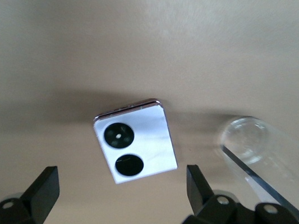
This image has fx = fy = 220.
Operator: how much left or right till im lined up with the phone seen at (134, 147)
Give it in centimetres.
Robot: The lateral move that lines the hand up with the phone seen at (134, 147) is 0.9 cm to the right.
Operator: How far forward until the jaws are level with the phone seen at (134, 147) in centimetres?
Robot: The along-axis distance from the fingertips to the phone seen at (134, 147) works out to 6.8 cm.
